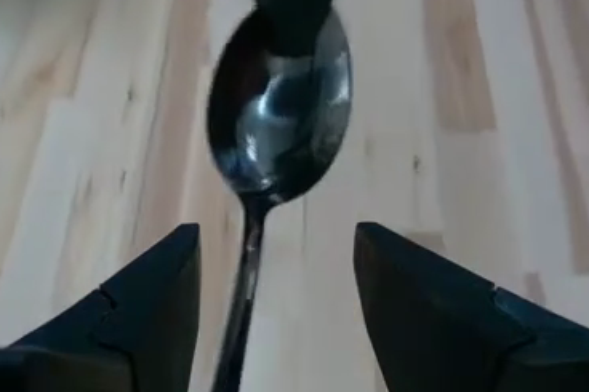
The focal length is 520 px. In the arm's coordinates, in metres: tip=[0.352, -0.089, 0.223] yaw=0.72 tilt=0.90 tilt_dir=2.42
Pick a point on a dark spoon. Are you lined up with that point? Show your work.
Dark spoon: pixel (277, 127)
Going straight down, the gripper lands at: (313, 389)
Error right in the image ≈ 0.000 m
Error up in the image ≈ 0.044 m
Image right, in the arm's axes = (cos(yaw), sin(yaw)) = (cos(0.72), sin(0.72)) = (0.752, 0.659)
Image up, in the arm's axes = (-sin(yaw), cos(yaw)) = (-0.659, 0.752)
Move = error right * image right + error up * image up = 0.000 * (0.752, 0.659) + 0.044 * (-0.659, 0.752) = (-0.029, 0.033) m
Goal = tip + move = (0.352, -0.089) + (-0.029, 0.033) = (0.323, -0.056) m
Length of the move = sqrt((-0.029)^2 + 0.033^2) = 0.044 m
Lined up (within 0.02 m)? 0.044 >= 0.02, so no
